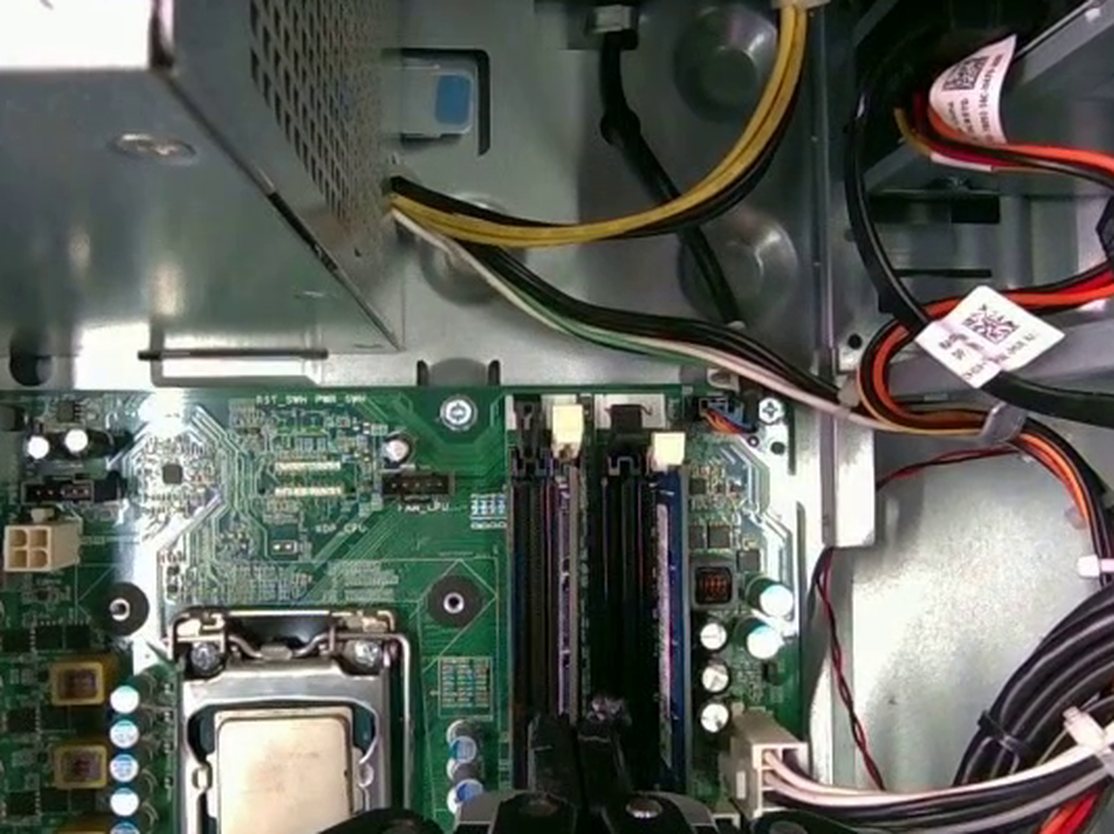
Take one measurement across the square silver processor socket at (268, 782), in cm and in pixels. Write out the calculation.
True size ≈ 2.9 cm
Edge pixels: (218, 784), (351, 780)
Size in the image = √((351 − 218)² + (784 − 780)²) = 133 px
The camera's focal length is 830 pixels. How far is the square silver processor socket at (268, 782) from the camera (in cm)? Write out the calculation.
Distance = focal length × true size / size in the image = 830 × 2.9 / 133 = 18.1 cm
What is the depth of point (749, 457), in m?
0.193
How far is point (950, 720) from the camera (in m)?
0.210
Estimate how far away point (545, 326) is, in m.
0.201
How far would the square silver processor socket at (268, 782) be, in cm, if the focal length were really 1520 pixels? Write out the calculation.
Distance = focal length × true size / size in the image = 1520 × 2.9 / 133 = 33.1 cm
